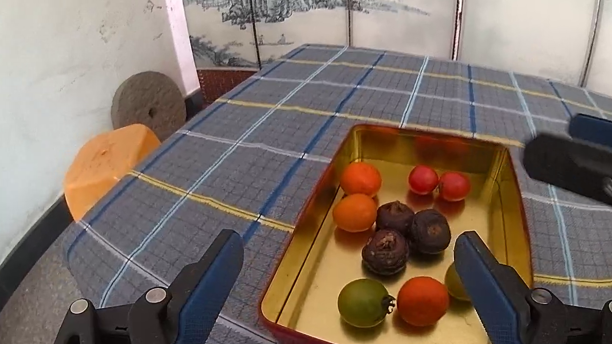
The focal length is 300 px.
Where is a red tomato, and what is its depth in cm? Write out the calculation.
Position in the image: (423, 180)
Edges: (414, 193), (431, 167)
Apparent size = √((431 − 414)² + (193 − 167)²) = 31 px
True size ≈ 3.1 cm
Depth = focal length × true size ÷ apparent size = 300 × 3.1 ÷ 31 = 30.0 cm
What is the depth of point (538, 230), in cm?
25.6
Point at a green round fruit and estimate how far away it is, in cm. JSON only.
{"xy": [366, 301], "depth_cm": 18.2}
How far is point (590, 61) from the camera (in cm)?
75.3
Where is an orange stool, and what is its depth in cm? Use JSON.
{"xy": [106, 157], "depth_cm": 65.3}
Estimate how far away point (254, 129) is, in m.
0.430
